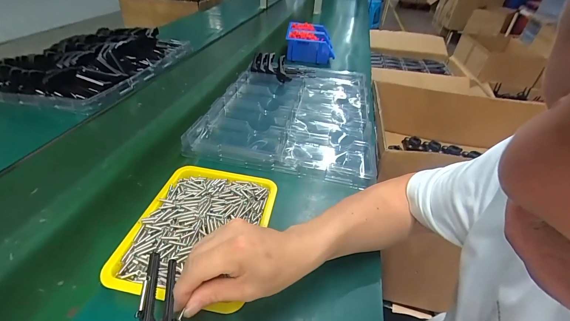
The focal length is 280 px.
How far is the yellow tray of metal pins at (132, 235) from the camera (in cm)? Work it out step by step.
Edge pixels: (100, 271), (244, 304)
True span ≈ 21.3 cm
Apparent span = √((244 − 100)² + (304 − 271)²) = 148 px
Depth = focal length × true span / apparent span = 280 × 21.3 / 148 = 40.3 cm
